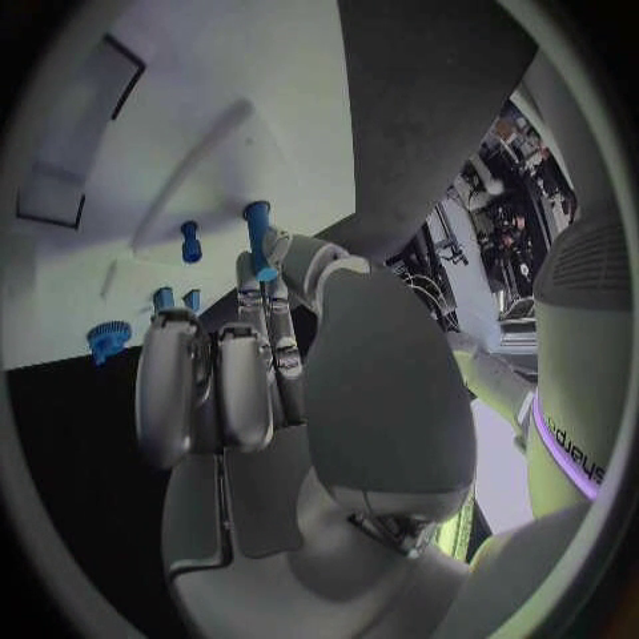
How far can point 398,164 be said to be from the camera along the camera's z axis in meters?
0.150

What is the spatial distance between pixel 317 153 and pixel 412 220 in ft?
0.974

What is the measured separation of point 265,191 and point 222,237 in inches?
1.91

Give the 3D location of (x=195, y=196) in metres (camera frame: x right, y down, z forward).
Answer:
(-0.071, -0.058, 0.083)

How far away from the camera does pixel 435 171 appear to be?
175mm

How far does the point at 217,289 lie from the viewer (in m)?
0.216

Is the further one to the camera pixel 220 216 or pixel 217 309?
pixel 217 309

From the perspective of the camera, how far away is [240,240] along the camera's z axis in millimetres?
149

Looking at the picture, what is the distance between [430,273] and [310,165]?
556 mm

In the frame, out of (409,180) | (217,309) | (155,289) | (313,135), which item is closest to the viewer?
(313,135)

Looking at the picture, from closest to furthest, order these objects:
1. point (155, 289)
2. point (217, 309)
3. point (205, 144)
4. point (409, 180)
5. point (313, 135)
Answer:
point (205, 144)
point (313, 135)
point (155, 289)
point (409, 180)
point (217, 309)

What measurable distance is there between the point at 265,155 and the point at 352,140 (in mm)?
64

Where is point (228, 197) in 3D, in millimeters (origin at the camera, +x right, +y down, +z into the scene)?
(-56, -63, 99)

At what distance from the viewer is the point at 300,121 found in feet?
0.256

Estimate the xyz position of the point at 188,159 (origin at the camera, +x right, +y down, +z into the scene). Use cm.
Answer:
(-6.5, -6.5, 6.4)

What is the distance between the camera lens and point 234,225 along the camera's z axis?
126mm

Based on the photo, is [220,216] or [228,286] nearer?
[220,216]

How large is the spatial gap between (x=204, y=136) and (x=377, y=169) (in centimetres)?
15.5

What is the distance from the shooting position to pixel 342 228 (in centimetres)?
23.9

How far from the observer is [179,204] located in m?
0.080

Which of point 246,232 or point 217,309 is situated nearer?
point 246,232

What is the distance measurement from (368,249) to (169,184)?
0.381m

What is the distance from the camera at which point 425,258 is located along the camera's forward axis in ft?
1.665
